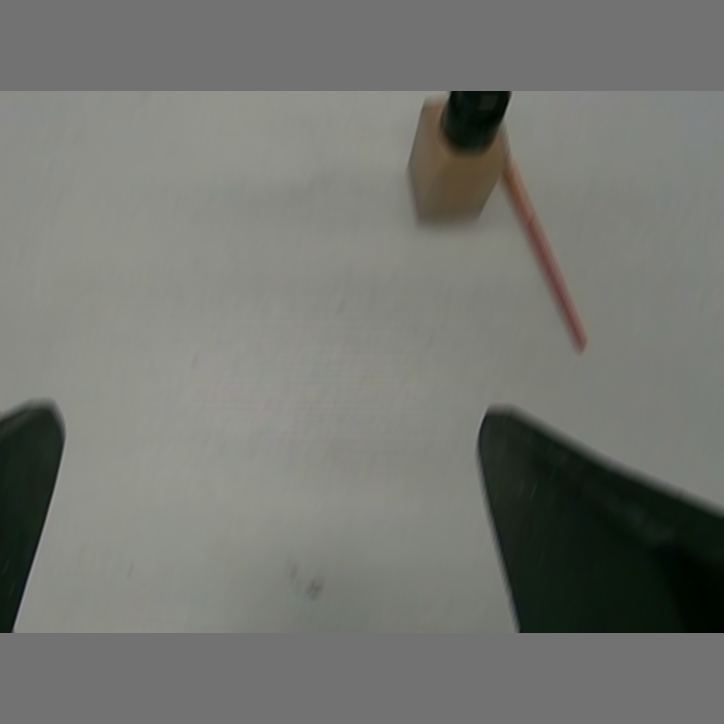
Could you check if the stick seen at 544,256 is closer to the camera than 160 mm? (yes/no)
no
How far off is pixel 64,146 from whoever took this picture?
351 mm
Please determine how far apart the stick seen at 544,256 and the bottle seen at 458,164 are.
83 mm
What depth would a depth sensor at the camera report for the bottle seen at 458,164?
288 mm
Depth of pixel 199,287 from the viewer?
342 mm
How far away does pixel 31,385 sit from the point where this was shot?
331 mm
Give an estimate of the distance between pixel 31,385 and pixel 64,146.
125 mm
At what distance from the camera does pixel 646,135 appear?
364 mm
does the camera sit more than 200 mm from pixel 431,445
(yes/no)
yes
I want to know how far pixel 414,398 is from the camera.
338 mm
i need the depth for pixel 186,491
326 mm
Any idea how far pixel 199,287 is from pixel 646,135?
235 mm
